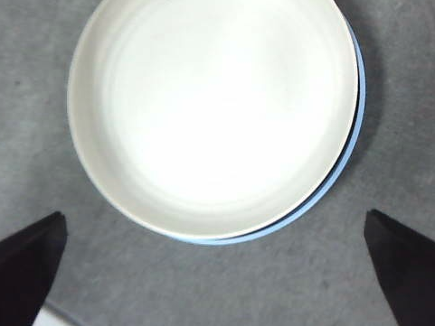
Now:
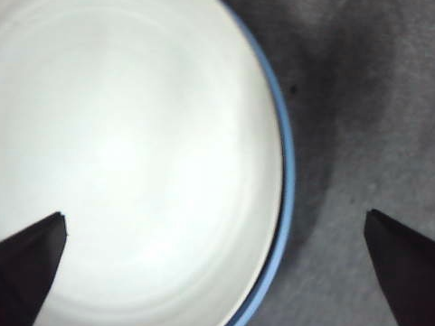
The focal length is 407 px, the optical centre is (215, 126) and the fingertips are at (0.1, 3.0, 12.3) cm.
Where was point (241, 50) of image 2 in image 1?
[343, 34]
